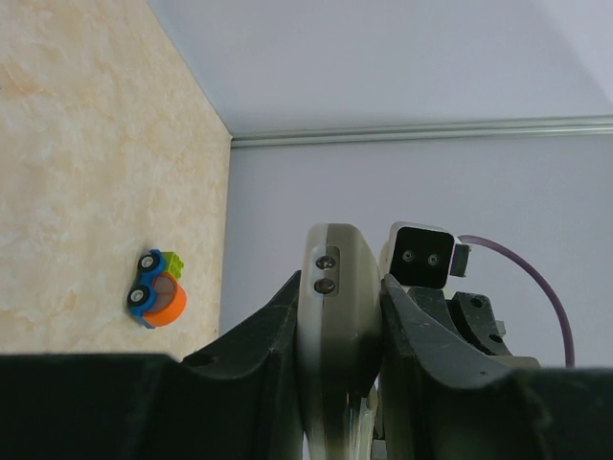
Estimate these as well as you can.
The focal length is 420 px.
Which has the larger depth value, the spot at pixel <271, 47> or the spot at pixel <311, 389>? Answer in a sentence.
The spot at pixel <271, 47>, it's more distant.
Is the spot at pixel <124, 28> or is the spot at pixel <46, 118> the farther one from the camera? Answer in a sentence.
The spot at pixel <124, 28> is further.
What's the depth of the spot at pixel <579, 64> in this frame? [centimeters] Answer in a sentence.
It's 73.1 centimeters away.
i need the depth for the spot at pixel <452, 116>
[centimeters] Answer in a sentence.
It's roughly 91.2 centimeters from the lens.
